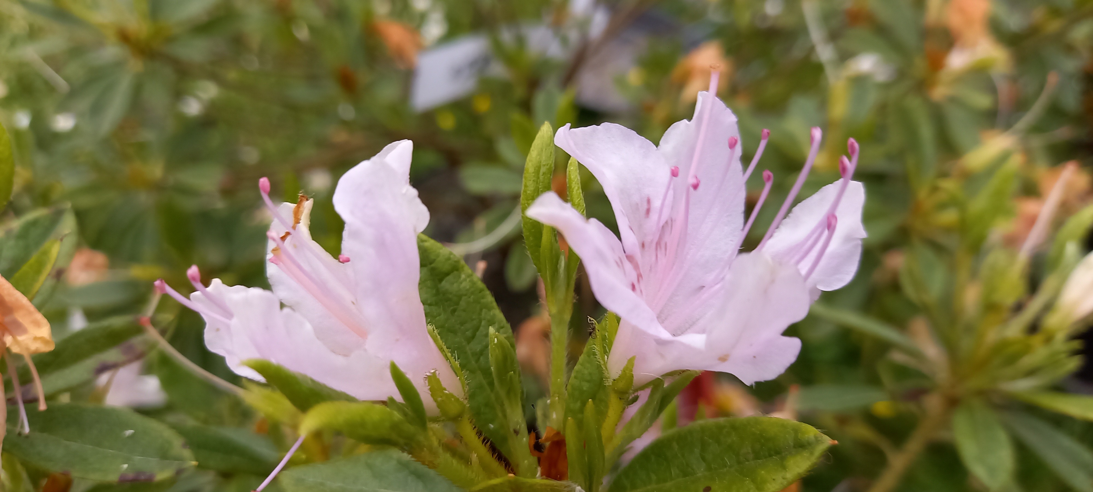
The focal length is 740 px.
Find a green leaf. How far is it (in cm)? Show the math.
Location: (466, 327)
Edge pixels: (422, 235), (505, 441)
Size in the image = sqrt((505 - 422)^2 + (441 - 235)^2) = 222 px
True size ≈ 3.5 cm
Distance = focal length * true size / size in the image = 740 * 3.5 / 222 = 11.7 cm
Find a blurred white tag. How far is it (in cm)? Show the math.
Location: (449, 71)
Edge pixels: (411, 102), (488, 42)
Size in the image = sqrt((488 - 411)^2 + (102 - 42)^2) = 98 px
True size ≈ 4.1 cm
Distance = focal length * true size / size in the image = 740 * 4.1 / 98 = 31.0 cm
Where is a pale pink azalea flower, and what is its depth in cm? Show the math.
Location: (701, 246)
Edge pixels: (547, 194), (816, 295)
Size in the image = sqrt((816 - 547)^2 + (295 - 194)^2) = 287 px
True size ≈ 4.3 cm
Distance = focal length * true size / size in the image = 740 * 4.3 / 287 = 11.1 cm
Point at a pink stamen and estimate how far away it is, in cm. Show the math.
Location: (796, 186)
Edge pixels: (759, 249), (822, 130)
Size in the image = sqrt((822 - 759)^2 + (249 - 130)^2) = 135 px
True size ≈ 2.0 cm
Distance = focal length * true size / size in the image = 740 * 2.0 / 135 = 11.0 cm
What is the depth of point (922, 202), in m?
0.260
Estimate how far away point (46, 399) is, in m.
0.141
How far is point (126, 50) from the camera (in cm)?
29.1
